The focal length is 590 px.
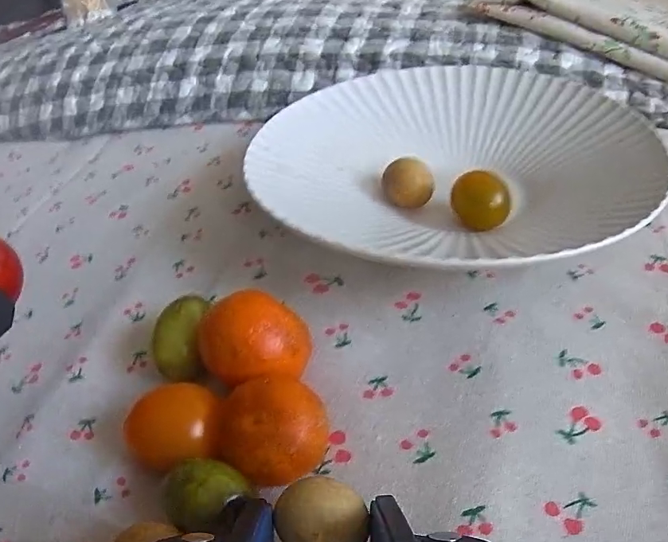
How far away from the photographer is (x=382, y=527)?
0.111 m

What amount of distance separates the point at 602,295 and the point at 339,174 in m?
0.150

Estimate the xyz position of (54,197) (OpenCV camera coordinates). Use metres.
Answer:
(-0.205, -0.060, 0.405)

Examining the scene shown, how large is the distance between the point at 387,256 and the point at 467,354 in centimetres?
5.1

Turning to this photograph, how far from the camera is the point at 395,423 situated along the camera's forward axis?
0.206 metres

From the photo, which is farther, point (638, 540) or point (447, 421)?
point (447, 421)

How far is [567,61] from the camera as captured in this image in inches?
14.72

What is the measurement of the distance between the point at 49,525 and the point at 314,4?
447 millimetres

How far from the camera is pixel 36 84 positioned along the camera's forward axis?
50.4cm

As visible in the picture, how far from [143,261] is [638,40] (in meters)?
0.355

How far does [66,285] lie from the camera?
1.021ft

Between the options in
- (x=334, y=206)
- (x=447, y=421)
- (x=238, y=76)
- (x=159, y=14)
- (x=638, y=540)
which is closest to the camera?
(x=638, y=540)

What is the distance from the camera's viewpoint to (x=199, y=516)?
165 millimetres

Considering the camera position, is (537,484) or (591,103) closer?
(537,484)

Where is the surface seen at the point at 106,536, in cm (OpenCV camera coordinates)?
(-8.0, 8.9, 18.1)

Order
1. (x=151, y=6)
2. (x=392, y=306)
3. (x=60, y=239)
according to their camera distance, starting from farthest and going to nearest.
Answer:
(x=151, y=6), (x=60, y=239), (x=392, y=306)

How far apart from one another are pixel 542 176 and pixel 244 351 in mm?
196

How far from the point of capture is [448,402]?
0.211 m

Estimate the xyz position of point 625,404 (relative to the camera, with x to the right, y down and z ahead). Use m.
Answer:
(0.108, 0.046, 0.197)

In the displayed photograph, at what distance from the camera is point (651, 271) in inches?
9.97

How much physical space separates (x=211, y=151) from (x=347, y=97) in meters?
0.107

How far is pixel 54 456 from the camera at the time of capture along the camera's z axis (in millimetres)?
211

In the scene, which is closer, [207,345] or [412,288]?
[207,345]
